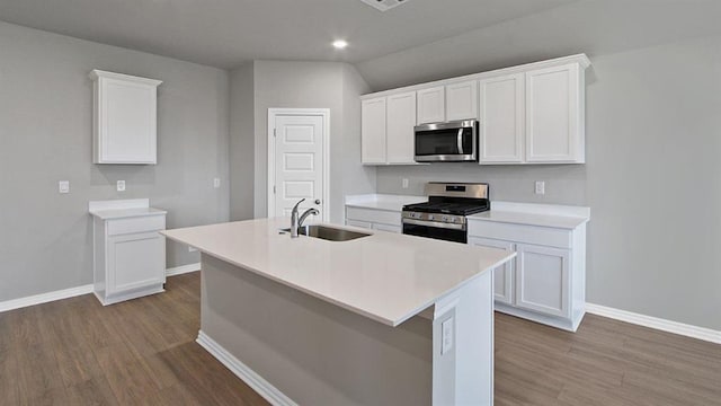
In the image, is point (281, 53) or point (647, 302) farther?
point (281, 53)

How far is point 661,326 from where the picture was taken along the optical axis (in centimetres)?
310

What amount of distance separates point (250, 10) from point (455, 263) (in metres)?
2.77

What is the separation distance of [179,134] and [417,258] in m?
3.87

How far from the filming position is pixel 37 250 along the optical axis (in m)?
3.71

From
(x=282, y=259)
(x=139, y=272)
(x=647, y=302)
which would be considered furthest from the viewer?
(x=139, y=272)

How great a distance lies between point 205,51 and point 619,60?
412cm

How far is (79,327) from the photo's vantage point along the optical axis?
3.14 metres

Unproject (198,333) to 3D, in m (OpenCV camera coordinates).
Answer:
(-1.27, 1.02, 2.96)

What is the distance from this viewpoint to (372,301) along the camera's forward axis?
1.30 metres

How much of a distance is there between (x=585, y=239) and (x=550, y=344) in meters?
1.13

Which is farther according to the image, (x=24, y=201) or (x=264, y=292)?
(x=24, y=201)

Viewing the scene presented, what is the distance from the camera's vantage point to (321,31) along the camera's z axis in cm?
366

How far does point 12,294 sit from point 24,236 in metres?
0.56

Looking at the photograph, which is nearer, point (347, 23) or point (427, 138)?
point (347, 23)

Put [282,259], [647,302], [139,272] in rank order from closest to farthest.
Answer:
[282,259] → [647,302] → [139,272]

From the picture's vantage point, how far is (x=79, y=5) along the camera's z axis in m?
3.10

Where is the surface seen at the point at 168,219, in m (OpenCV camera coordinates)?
(-2.34, 0.20, 4.60)

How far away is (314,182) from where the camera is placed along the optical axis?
4.68 m

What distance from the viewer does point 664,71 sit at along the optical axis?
3039 mm

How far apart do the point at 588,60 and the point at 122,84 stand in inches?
176

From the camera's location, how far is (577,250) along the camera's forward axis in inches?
125

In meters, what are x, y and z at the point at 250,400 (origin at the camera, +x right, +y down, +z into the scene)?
(-0.63, 1.13, 2.16)
